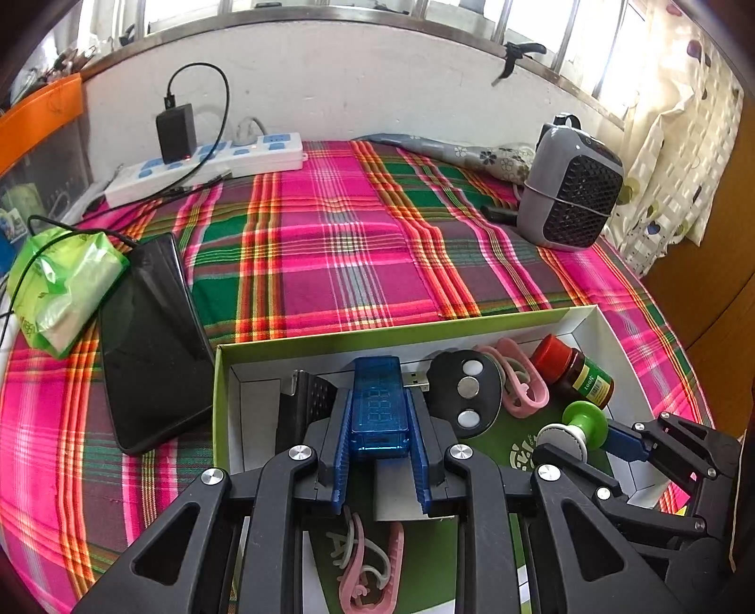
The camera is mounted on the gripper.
**Question:** From the camera's view, which side of the black phone should I push, right or left, to slide it away from the blue translucent USB tester?
**Answer:** right

**Question:** Suppose a gust pushed the blue translucent USB tester leftward in the camera's view. Would that bring it nearer to the black phone side to side?
**Answer:** yes

